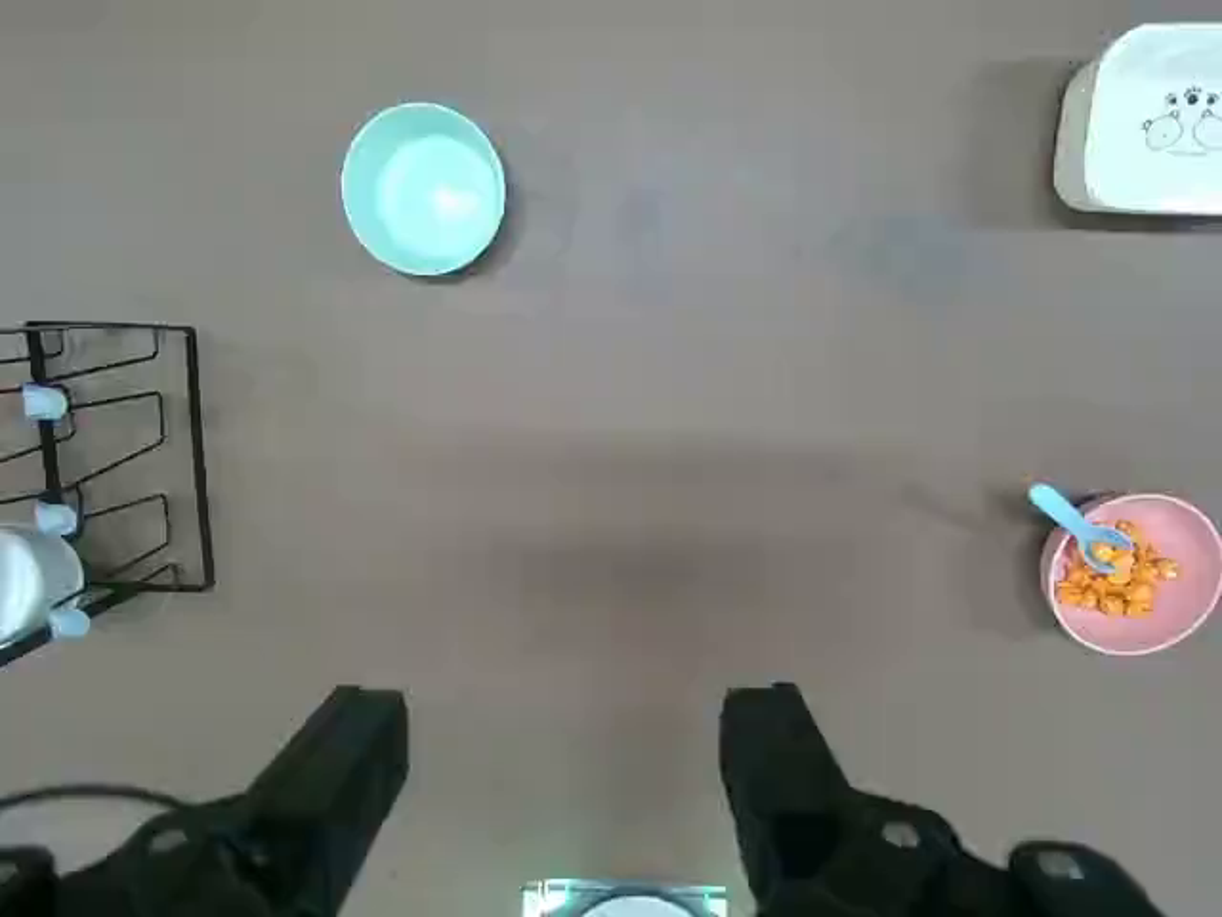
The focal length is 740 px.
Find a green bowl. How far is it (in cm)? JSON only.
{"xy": [422, 186], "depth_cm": 57.3}
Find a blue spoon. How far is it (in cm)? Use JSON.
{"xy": [1070, 522], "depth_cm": 55.5}
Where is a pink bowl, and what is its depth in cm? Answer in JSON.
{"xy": [1137, 572], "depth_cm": 60.6}
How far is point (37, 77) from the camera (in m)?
0.559
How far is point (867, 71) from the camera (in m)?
0.553
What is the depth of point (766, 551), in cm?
63.7
